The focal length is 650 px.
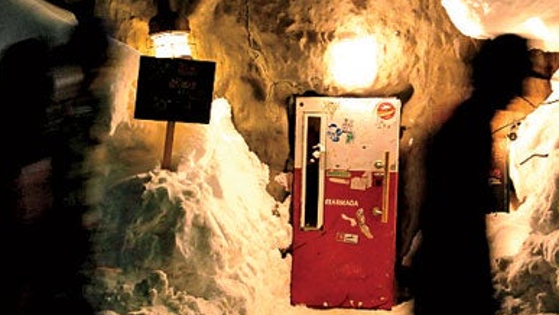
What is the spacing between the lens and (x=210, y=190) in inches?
269

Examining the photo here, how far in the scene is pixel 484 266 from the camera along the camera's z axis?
654cm

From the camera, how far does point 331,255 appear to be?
7.79m

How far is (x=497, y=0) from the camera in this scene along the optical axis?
19.8 feet

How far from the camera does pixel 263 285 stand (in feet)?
23.9

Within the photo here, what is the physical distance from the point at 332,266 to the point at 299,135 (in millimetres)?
1611

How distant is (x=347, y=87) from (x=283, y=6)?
1.22 metres

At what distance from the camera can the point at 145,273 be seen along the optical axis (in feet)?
19.3

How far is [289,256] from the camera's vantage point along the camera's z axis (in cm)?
809

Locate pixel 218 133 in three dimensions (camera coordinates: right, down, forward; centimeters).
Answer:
(-67, -27, 749)

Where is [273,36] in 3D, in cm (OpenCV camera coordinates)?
(-6, -144, 781)

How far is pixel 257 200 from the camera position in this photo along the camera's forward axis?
7825 mm

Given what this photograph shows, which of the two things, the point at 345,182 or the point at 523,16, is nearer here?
the point at 523,16

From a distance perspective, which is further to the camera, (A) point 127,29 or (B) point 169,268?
(A) point 127,29

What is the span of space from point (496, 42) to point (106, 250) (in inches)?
189

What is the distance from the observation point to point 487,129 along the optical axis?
7.55 meters

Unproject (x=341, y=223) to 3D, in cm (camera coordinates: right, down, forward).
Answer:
(75, 78, 775)

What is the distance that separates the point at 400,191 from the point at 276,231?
5.16ft

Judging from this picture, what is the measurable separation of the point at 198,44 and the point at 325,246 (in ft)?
9.14

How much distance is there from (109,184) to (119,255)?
0.64 metres
